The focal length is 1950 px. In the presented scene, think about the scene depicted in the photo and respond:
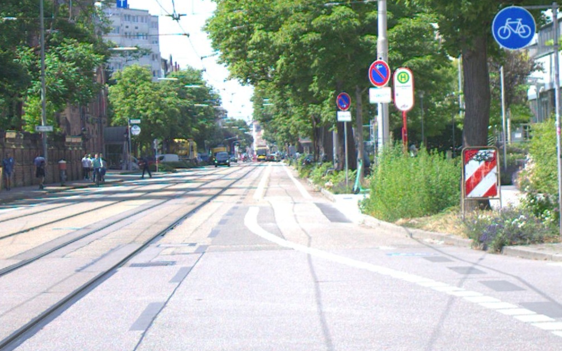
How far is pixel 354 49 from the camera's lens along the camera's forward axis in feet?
214

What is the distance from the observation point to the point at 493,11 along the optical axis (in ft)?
91.0

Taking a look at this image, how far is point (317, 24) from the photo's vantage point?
65723 mm

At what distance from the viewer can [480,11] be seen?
27.5 m

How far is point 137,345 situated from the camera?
50.5 feet

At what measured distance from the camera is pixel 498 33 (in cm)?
3209

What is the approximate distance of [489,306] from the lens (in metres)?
17.9

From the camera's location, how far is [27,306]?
19.7m

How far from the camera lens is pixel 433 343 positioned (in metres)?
14.7

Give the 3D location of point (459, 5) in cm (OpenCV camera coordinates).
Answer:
(253, -239, 2785)
